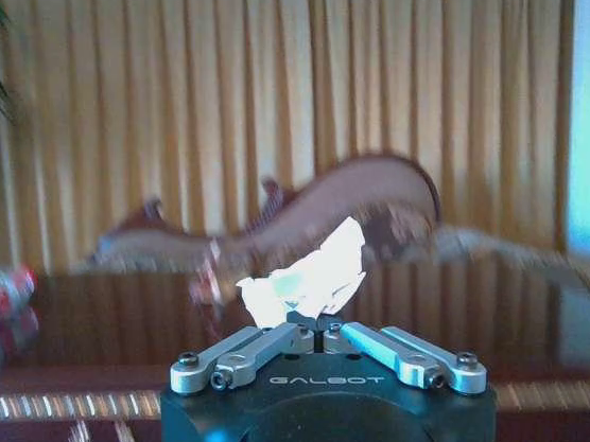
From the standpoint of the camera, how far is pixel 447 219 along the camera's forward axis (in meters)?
2.54

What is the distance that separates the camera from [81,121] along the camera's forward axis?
2.46 m

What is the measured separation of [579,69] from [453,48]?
2.263 ft

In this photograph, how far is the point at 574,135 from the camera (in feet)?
6.83

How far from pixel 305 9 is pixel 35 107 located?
1695mm

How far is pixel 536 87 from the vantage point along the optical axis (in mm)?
2480

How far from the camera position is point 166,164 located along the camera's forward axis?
8.166 ft

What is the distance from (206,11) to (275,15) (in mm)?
402

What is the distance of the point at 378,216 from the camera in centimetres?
172.5

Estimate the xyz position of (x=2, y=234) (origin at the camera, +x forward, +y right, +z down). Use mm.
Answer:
(2508, -1788, 85)

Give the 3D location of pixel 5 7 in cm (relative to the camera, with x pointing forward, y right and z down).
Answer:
(238.6, -168.0, -124.0)

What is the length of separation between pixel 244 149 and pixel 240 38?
647 mm

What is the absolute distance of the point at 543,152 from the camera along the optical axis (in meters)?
2.50

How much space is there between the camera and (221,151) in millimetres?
2484
